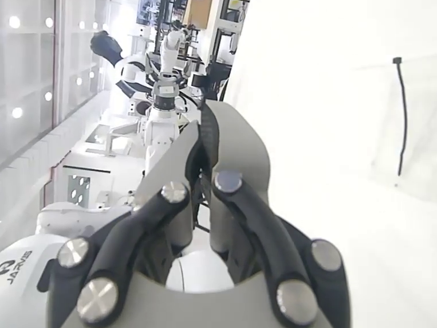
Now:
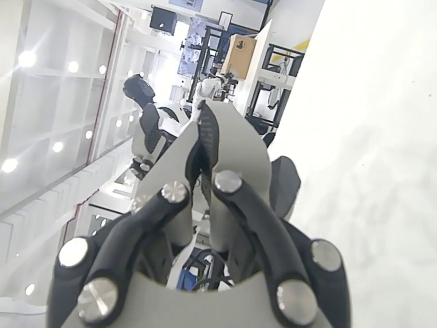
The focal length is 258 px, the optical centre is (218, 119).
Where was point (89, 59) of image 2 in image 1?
[30, 11]
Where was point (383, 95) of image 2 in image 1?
[277, 52]
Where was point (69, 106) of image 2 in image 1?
[24, 69]
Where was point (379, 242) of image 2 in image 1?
[272, 120]
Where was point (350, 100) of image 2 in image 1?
[266, 54]
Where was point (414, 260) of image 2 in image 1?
[280, 121]
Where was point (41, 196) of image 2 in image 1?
[16, 162]
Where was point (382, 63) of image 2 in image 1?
[278, 34]
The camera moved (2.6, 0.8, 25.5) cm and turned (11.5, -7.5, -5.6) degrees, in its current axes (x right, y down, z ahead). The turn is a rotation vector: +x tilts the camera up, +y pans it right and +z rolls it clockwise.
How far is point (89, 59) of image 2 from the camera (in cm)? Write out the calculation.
In image 1: (30, 11)
Lens distortion: small
Without the rotation = (30, 11) rotated by (-11.5, 7.5, 5.6) degrees = (94, 60)
Parallax in x = 94 - 89 = 5 px, too small to triangulate
Depth by eye ≈ 447.8 cm
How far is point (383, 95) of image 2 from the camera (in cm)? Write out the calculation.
In image 1: (277, 52)
Lens distortion: small
Without the rotation = (277, 52) rotated by (-11.5, 7.5, 5.6) degrees = (315, 111)
Parallax in x = 315 - 383 = -68 px
Pixels from centre = 315 - 218 = 97 px
Depth = (focal length * move right - pixels from centre * move ahead) / parallax = (258 * 2.6 - 97 * 25.5) / (-68) = (670.8 - 2473.5) / (-68) = -1802.7 / (-68) = 26.5 cm
